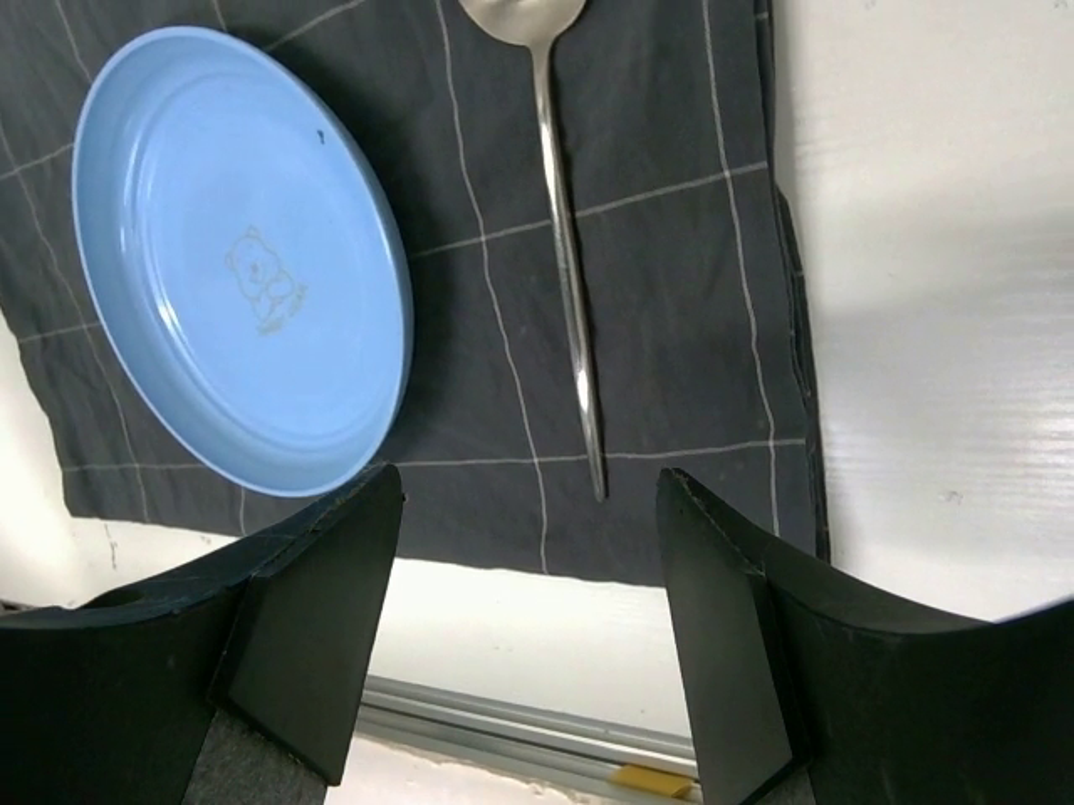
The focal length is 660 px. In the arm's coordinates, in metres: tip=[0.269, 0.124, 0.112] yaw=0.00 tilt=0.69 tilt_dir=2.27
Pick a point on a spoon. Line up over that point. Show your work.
Spoon: at (531, 24)
Where the gripper would land: (666, 367)
Error right in the image ≈ -0.050 m
Error up in the image ≈ 0.109 m
Image right, in the arm's axes = (cos(yaw), sin(yaw)) = (cos(0.00), sin(0.00)) = (1.000, 0.000)
Image up, in the arm's axes = (-sin(yaw), cos(yaw)) = (0.000, 1.000)
Move = error right × image right + error up × image up = -0.050 × (1.000, 0.000) + 0.109 × (0.000, 1.000) = (-0.050, 0.109) m
New position = tip + move = (0.269, 0.124) + (-0.050, 0.109) = (0.219, 0.233) m
Distance to move = √((-0.050)² + 0.109²) = 0.120 m
Lined up before the move (within 0.02 m)? 0.120 ≥ 0.02, so no
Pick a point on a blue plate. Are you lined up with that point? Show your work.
Blue plate: at (244, 260)
Where the gripper would land: (666, 367)
Error right in the image ≈ -0.203 m
Error up in the image ≈ 0.023 m
Image right, in the arm's axes = (cos(yaw), sin(yaw)) = (cos(0.00), sin(0.00)) = (1.000, 0.000)
Image up, in the arm's axes = (-sin(yaw), cos(yaw)) = (0.000, 1.000)
Move = error right × image right + error up × image up = -0.203 × (1.000, 0.000) + 0.023 × (0.000, 1.000) = (-0.203, 0.023) m
New position = tip + move = (0.269, 0.124) + (-0.203, 0.023) = (0.066, 0.147) m
Distance to move = √((-0.203)² + 0.023²) = 0.204 m
Lined up (within 0.02 m)? 0.204 ≥ 0.02, so no
